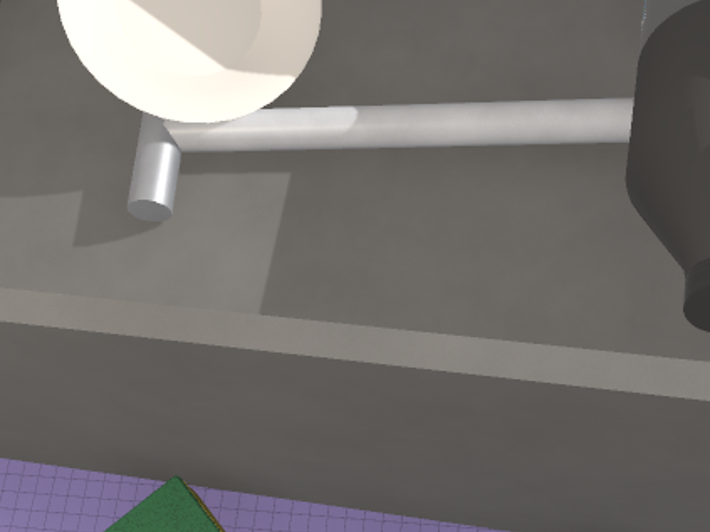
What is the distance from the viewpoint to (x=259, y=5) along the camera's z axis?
69.8cm

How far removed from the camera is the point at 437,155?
0.662 meters

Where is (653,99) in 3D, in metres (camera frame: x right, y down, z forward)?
(0.135, -0.074, 0.509)

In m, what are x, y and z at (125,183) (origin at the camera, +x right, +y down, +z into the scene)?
(-0.143, -0.051, 0.688)

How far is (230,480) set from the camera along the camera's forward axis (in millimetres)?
567

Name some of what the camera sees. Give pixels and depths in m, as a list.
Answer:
- hammer [365,133]: 0.652 m

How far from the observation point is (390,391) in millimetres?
396

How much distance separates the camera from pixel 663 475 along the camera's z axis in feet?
1.403

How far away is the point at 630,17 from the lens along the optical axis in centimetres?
68.5

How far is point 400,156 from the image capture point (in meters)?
0.666

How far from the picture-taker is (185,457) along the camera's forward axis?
53.9cm
